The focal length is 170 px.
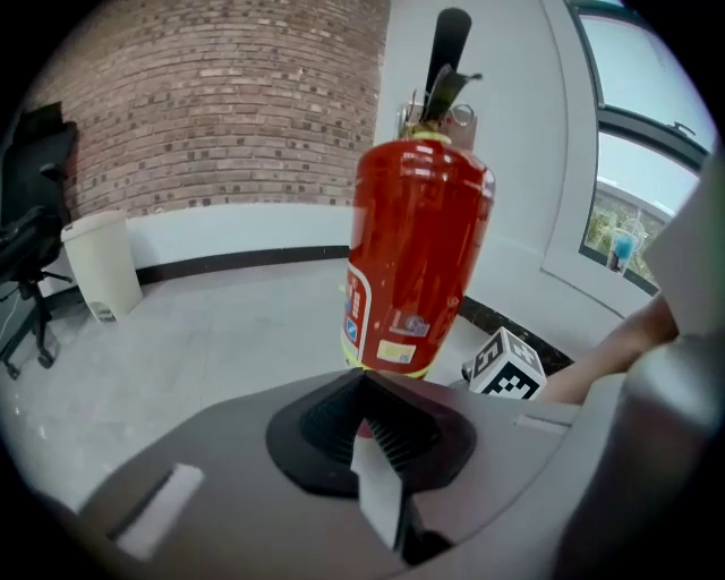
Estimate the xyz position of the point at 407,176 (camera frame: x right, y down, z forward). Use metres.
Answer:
(0.030, -0.072, 0.098)

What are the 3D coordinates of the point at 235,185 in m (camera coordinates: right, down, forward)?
(-0.651, -0.526, 0.686)

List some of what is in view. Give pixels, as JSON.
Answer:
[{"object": "black office chair", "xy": [30, 259]}, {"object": "white bin", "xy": [99, 262]}]

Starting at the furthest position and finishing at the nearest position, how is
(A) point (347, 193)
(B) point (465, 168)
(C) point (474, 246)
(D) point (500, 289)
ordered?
1. (A) point (347, 193)
2. (D) point (500, 289)
3. (C) point (474, 246)
4. (B) point (465, 168)

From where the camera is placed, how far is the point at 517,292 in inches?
18.23

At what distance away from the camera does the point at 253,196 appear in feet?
2.508

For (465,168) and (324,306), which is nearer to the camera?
(465,168)

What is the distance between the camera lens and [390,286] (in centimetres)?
13.0

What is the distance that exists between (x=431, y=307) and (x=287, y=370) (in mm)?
379

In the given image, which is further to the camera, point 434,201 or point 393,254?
point 393,254

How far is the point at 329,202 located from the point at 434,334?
106.2 centimetres

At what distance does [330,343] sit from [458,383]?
1.099ft

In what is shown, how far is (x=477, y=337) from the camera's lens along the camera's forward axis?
54.4 centimetres

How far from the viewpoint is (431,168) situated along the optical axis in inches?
3.60

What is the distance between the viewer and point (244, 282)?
0.708m

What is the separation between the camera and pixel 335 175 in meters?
0.936

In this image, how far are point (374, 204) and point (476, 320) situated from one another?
2.251 ft

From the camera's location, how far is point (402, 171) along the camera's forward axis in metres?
0.099
